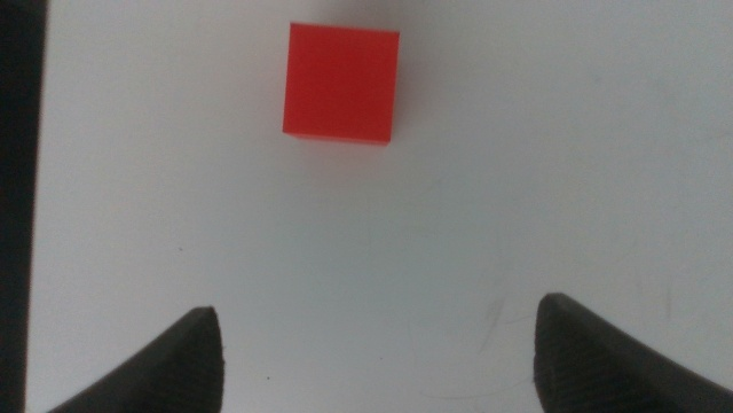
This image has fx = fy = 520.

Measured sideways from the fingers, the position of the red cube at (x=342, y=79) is 1.5 centimetres left.
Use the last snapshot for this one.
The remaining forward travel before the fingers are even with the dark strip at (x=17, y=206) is 16.8 centimetres.
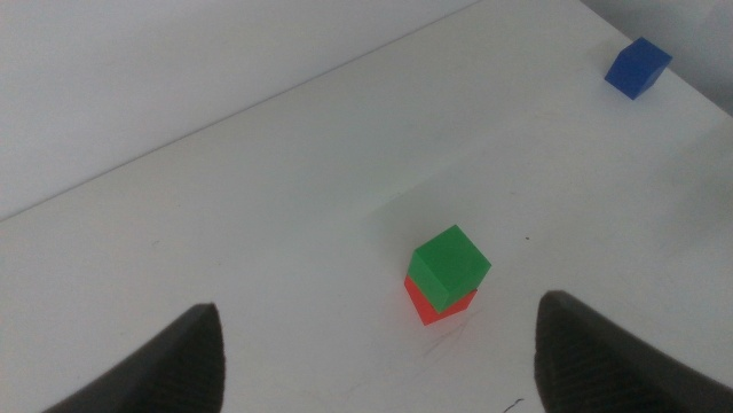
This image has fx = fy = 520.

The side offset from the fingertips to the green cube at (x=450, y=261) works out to 7.1 centimetres right.
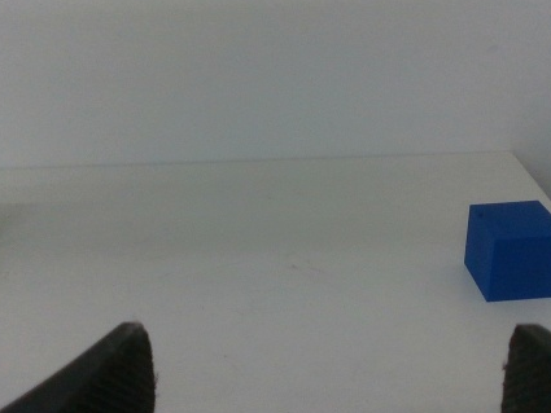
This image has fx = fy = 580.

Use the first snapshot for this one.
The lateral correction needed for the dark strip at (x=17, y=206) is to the left.
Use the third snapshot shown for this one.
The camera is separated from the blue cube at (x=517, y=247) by 37.9 centimetres.
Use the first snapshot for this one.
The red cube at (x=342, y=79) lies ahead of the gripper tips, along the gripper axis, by 13.2 centimetres.
